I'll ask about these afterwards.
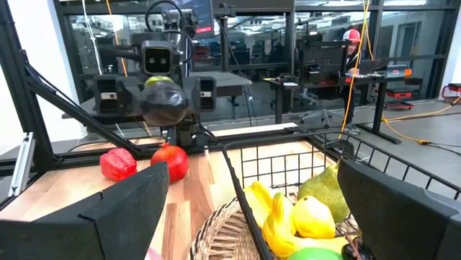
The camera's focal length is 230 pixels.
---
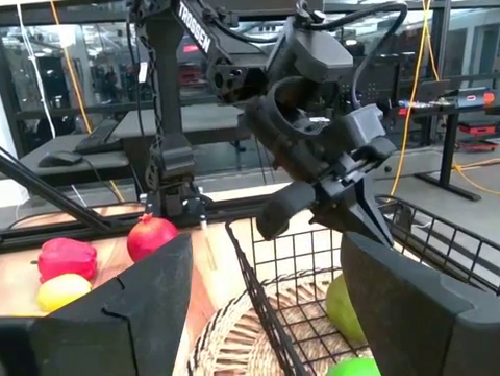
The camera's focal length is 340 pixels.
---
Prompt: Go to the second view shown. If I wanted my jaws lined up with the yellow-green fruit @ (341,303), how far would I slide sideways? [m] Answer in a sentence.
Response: Measured sideways from the fingers, the position of the yellow-green fruit @ (341,303) is 0.101 metres right.

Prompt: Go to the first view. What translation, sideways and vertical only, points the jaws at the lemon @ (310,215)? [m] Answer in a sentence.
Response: The sideways and vertical offset from the gripper's axis to the lemon @ (310,215) is 0.085 metres right and 0.149 metres down.

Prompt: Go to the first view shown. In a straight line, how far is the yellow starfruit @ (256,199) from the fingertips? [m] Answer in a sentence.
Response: The gap from the gripper tips to the yellow starfruit @ (256,199) is around 0.248 metres.

